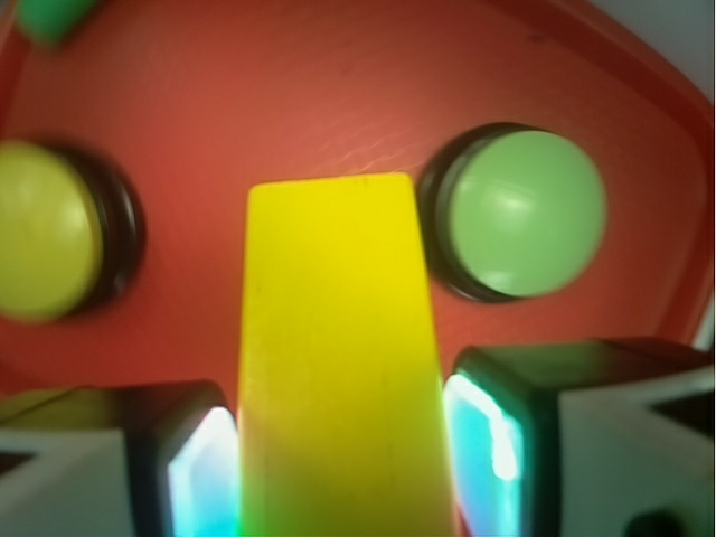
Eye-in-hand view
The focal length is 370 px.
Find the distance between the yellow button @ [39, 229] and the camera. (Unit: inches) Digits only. 5.8
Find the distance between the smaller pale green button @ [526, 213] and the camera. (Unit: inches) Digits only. 5.9
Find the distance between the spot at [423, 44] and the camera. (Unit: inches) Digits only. 6.8
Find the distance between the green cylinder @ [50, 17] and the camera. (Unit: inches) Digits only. 5.8
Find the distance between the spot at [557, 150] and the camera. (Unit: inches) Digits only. 5.8
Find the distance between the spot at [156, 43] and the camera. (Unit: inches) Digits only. 6.5
